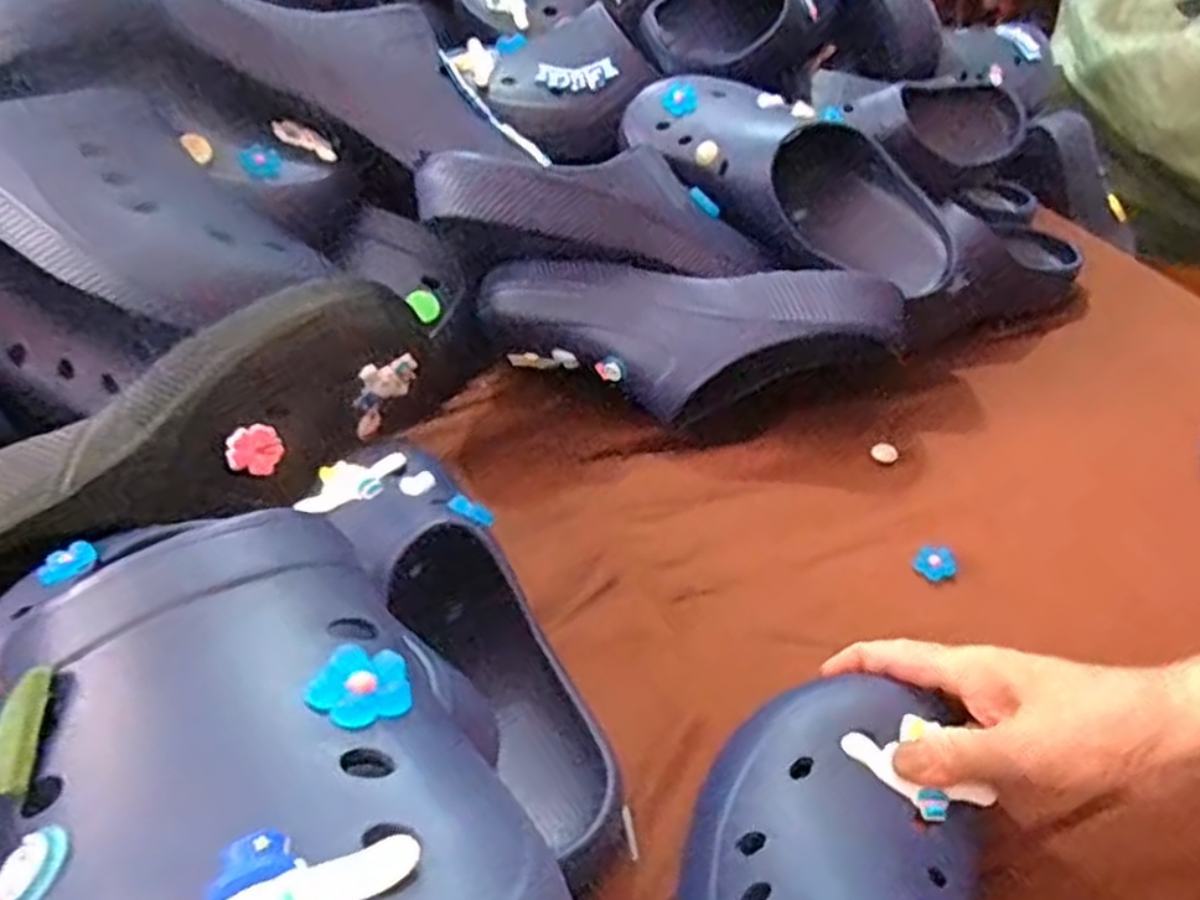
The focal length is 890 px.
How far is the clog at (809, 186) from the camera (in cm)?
65.0
